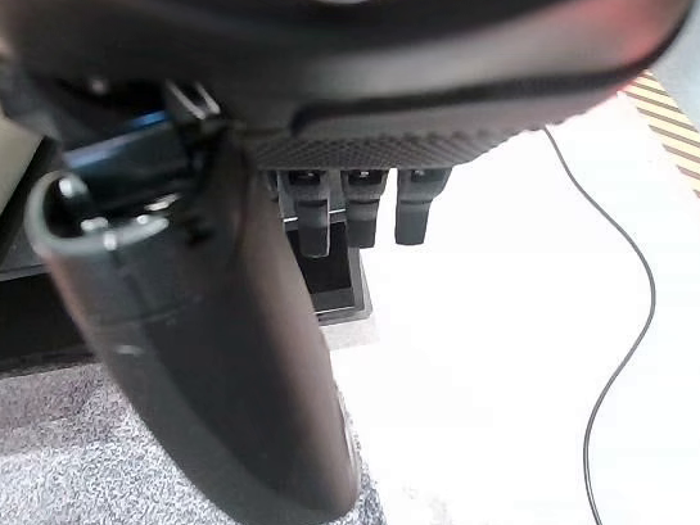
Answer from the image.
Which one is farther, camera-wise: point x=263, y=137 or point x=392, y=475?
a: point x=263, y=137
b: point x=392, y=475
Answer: b
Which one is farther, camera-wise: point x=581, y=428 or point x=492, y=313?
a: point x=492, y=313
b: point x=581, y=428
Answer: a
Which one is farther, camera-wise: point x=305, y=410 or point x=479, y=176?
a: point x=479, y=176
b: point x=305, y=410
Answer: a
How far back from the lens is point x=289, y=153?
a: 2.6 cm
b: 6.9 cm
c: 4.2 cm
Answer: b
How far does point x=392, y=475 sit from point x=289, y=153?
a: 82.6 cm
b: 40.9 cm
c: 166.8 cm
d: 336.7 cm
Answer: b
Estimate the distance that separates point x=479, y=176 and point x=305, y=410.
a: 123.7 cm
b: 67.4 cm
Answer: b
